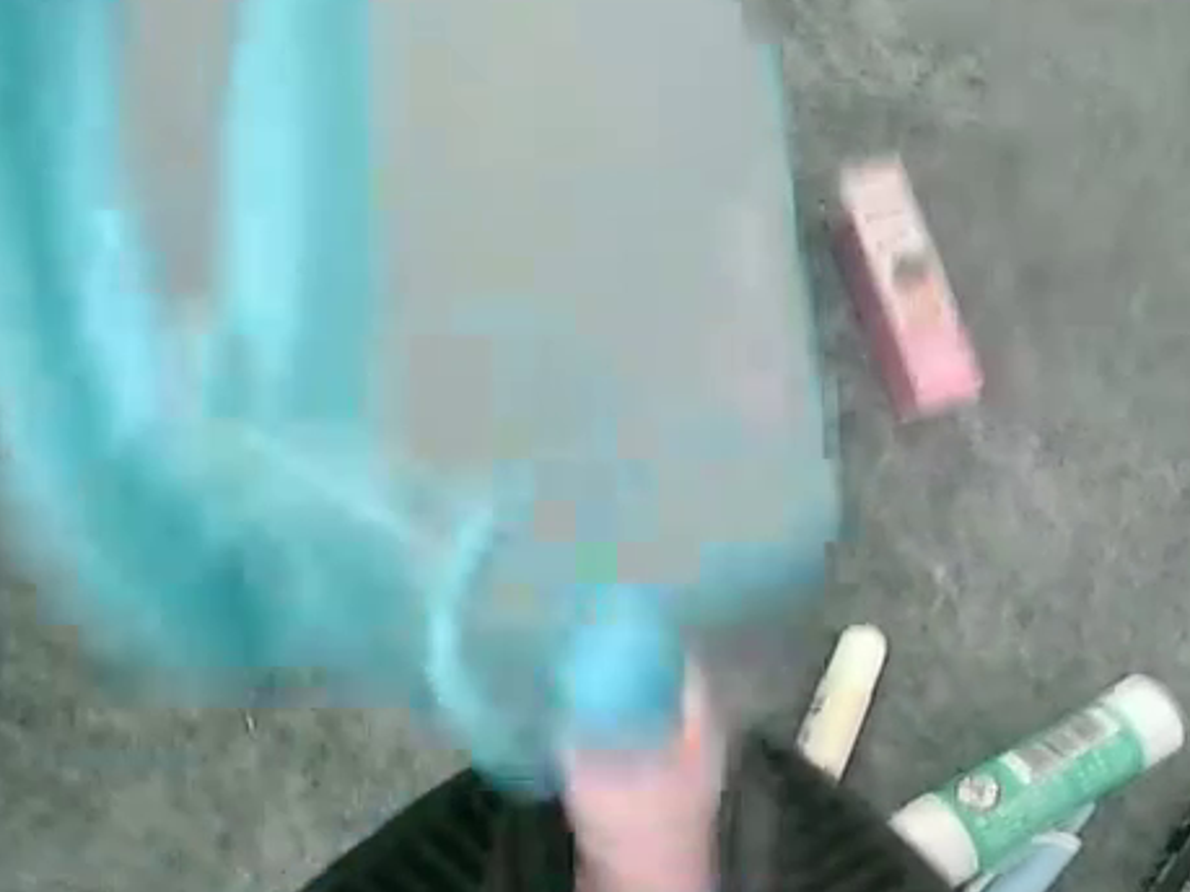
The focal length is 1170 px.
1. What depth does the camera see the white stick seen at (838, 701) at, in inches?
Roughly 10.4 in
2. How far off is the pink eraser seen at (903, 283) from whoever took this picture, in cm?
Roughly 27.6 cm
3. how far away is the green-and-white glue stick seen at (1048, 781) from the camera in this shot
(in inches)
Roughly 10.4 in
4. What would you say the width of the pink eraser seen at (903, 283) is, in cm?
Roughly 2.2 cm
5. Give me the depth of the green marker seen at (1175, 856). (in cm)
Roughly 28.2 cm
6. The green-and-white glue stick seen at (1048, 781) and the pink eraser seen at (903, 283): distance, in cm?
Roughly 12.0 cm
